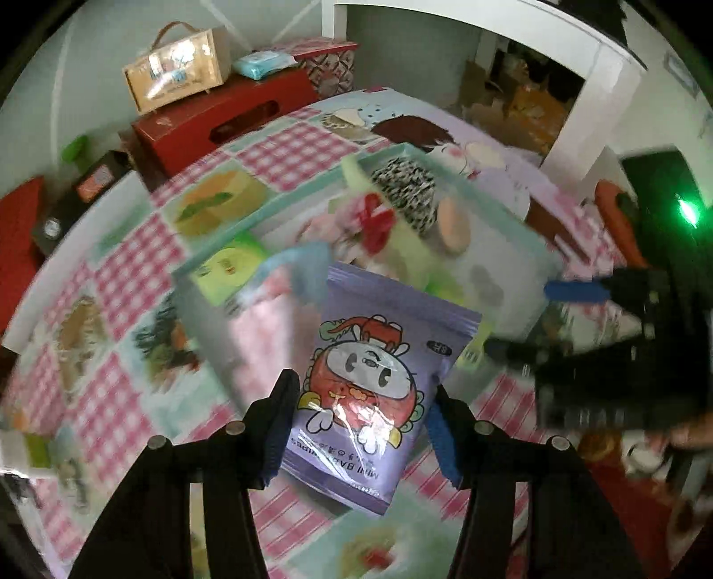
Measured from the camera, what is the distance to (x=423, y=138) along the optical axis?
319mm

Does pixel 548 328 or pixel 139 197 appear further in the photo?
pixel 139 197

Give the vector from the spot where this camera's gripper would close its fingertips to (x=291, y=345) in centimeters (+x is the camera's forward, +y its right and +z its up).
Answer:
(1.4, -3.4, 1.4)

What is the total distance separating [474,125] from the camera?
0.456 meters

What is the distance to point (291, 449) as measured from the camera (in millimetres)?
103

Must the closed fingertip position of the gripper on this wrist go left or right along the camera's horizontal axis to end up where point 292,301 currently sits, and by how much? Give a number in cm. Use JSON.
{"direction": "left", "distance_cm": 3.4}

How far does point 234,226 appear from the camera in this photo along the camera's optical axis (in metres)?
0.215

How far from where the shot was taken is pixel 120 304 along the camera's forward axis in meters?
0.210

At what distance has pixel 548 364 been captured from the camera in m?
0.101

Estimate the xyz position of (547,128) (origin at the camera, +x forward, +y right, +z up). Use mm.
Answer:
(873, 933, 865)

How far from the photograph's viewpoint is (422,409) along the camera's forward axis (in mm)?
92

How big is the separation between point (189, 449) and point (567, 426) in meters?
0.141

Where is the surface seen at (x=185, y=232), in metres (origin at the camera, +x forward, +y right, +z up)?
(0.248, -0.184, 0.080)

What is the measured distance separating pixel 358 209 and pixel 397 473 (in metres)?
0.182

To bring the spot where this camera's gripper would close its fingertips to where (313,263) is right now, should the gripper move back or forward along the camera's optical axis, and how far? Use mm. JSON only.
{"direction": "forward", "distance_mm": 60}

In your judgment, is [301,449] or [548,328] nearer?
[301,449]

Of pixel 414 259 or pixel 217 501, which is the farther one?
pixel 414 259

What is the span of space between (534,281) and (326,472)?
25.4cm

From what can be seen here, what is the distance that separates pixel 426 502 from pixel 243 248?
244mm

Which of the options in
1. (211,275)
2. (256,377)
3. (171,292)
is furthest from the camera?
(171,292)

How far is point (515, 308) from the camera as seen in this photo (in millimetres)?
221

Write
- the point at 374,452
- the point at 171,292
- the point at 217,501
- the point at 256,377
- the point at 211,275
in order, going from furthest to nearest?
the point at 171,292 > the point at 211,275 > the point at 256,377 > the point at 374,452 > the point at 217,501

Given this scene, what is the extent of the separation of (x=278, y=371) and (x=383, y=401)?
0.071 meters

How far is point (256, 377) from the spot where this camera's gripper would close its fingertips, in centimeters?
7.6

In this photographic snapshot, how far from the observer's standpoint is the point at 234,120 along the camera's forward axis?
0.356 metres

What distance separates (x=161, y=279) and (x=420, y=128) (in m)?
0.385

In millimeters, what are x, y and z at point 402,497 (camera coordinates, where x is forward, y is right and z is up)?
(159, 34, -136)
